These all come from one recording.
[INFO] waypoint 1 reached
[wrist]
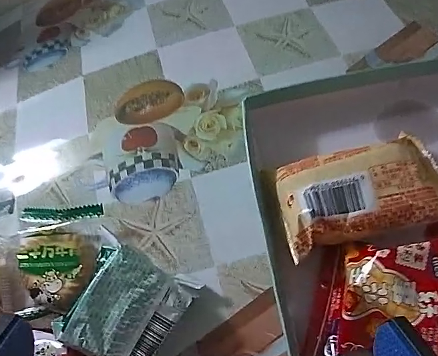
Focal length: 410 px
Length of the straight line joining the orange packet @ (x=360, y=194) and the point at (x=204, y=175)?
About 10.6 centimetres.
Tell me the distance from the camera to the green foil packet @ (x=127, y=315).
About 20.8 centimetres.
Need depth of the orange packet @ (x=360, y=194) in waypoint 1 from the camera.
About 21.1 centimetres.
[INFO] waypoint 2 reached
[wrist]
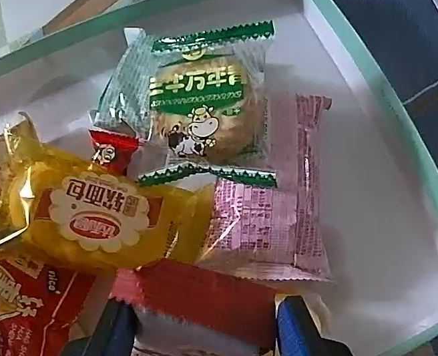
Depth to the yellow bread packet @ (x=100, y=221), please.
About 16.3 centimetres.
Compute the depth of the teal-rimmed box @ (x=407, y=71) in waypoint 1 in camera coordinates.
About 25.6 centimetres.
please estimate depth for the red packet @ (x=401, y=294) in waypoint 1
About 17.9 centimetres.
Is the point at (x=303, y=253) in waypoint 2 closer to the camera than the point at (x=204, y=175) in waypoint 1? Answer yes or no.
Yes.
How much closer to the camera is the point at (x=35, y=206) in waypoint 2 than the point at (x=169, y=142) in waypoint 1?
13.0 centimetres.
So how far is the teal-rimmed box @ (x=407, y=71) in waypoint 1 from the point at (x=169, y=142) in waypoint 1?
About 17.5 centimetres.
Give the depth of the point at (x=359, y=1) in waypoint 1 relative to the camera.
About 32.0 centimetres.
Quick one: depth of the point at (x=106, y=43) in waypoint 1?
About 34.4 centimetres.
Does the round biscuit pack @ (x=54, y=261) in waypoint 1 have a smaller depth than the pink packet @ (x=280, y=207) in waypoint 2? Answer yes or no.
No.
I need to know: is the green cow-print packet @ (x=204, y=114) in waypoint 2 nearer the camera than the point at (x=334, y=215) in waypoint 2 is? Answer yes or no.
Yes.
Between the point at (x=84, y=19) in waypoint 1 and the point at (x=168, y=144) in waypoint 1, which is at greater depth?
The point at (x=84, y=19) in waypoint 1.
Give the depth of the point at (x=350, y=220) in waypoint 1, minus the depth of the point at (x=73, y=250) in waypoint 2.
4.9 centimetres.
